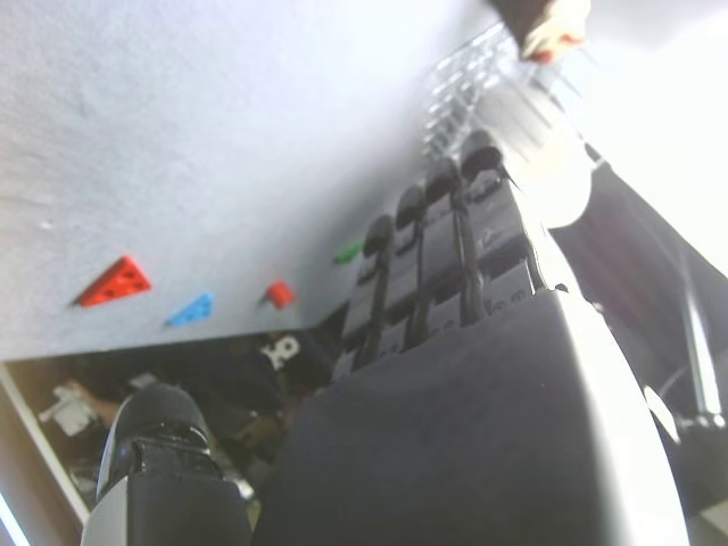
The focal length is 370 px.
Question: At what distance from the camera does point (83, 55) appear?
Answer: 150 millimeters from the camera.

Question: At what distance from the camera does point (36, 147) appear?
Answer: 167 millimeters from the camera.

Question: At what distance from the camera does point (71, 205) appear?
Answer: 205 millimeters from the camera.

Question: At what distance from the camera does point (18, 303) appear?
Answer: 235 millimeters from the camera.

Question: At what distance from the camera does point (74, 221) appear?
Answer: 216 millimeters from the camera.

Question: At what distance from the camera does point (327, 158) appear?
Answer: 347 millimeters from the camera.

